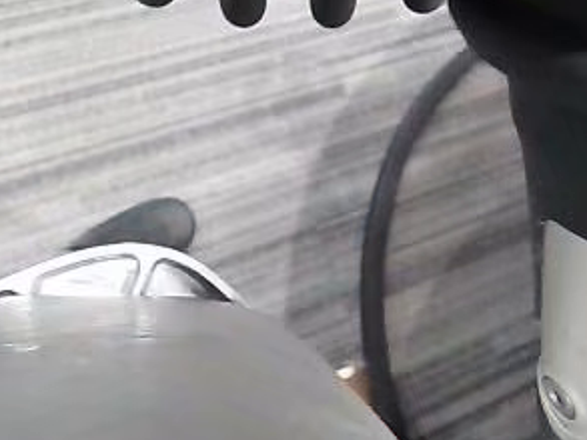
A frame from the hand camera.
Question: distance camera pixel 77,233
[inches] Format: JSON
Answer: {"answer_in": 22.1}

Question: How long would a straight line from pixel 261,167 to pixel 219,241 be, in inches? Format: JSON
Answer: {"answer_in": 3.3}

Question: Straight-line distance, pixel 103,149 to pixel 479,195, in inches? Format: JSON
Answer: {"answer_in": 15.4}

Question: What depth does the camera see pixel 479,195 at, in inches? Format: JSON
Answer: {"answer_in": 25.7}

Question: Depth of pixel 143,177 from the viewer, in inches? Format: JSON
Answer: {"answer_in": 22.8}

